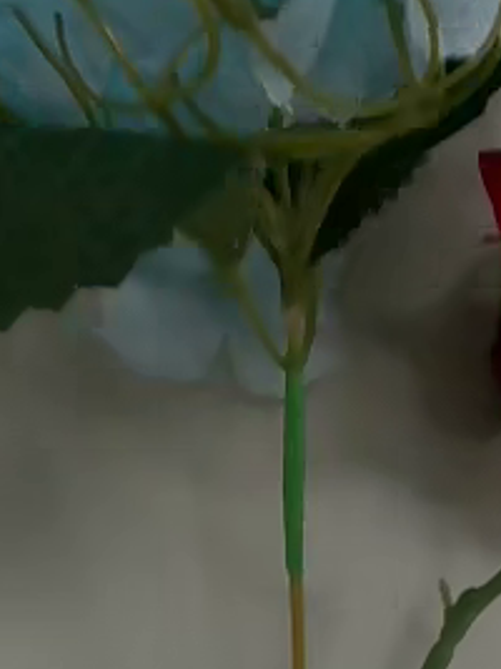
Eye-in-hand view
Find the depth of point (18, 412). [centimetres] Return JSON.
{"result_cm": 21.4}
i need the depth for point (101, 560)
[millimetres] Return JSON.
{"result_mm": 218}
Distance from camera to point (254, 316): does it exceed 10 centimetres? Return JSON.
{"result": true}
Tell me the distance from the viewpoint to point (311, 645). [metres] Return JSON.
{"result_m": 0.238}
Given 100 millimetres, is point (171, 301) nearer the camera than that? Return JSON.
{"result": false}
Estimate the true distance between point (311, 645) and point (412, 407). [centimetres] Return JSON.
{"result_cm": 6.5}
